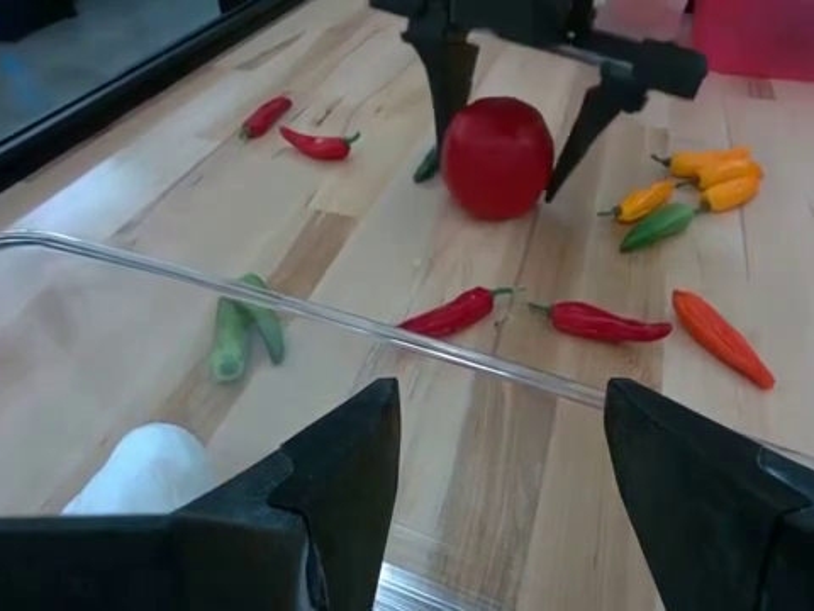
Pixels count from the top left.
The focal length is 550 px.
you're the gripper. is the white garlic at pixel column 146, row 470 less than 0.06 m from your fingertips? No.
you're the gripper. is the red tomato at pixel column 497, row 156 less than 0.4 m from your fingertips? Yes.
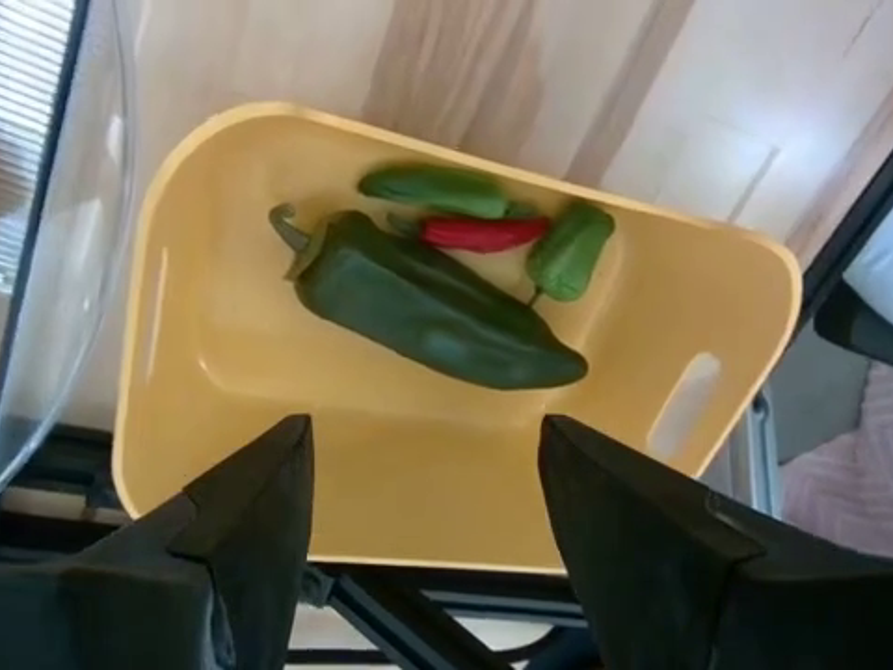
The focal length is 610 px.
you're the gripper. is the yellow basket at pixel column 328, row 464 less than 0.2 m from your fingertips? Yes.
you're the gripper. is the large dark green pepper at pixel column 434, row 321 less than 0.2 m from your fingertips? Yes.
